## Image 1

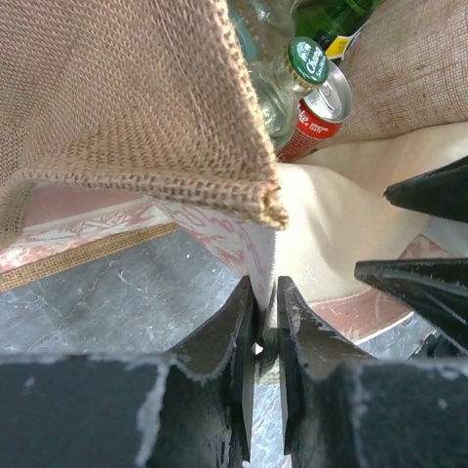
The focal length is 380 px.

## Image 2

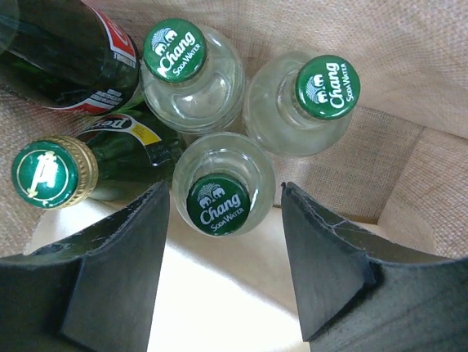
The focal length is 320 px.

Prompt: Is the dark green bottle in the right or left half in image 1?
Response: right

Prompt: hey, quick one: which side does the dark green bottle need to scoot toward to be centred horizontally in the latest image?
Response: right

